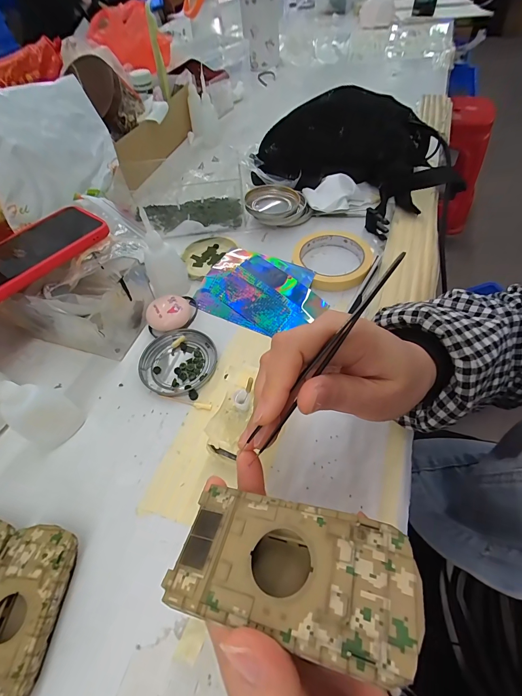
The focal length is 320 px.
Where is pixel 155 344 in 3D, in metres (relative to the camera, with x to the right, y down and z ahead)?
(-0.116, -0.004, 0.354)

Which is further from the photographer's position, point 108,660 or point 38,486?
point 38,486

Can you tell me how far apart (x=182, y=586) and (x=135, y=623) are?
0.450 feet

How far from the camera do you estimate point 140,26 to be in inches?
24.93

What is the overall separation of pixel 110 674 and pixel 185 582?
14.8cm

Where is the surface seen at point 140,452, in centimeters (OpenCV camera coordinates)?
(-10.9, 9.4, 28.7)

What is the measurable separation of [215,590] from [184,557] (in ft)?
0.064

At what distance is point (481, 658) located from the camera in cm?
27.6

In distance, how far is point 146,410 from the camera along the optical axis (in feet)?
1.018

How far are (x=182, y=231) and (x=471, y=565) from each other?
49.2 centimetres

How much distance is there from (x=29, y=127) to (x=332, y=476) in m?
0.485

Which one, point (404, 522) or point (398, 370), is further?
point (404, 522)

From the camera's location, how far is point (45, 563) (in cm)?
22.1

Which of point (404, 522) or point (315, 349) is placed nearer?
point (315, 349)

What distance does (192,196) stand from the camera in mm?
561

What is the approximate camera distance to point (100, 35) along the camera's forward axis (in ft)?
2.345

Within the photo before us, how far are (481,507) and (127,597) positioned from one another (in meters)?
0.299

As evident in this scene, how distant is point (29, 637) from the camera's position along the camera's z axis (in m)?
0.199

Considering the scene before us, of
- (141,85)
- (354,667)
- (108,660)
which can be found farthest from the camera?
(141,85)

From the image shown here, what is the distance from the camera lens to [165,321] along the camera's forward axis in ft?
1.156

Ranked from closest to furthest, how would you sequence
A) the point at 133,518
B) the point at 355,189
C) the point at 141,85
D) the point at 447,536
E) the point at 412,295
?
the point at 133,518, the point at 447,536, the point at 412,295, the point at 355,189, the point at 141,85

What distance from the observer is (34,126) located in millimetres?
363

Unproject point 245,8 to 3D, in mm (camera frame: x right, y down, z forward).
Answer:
(-39, -875, 823)
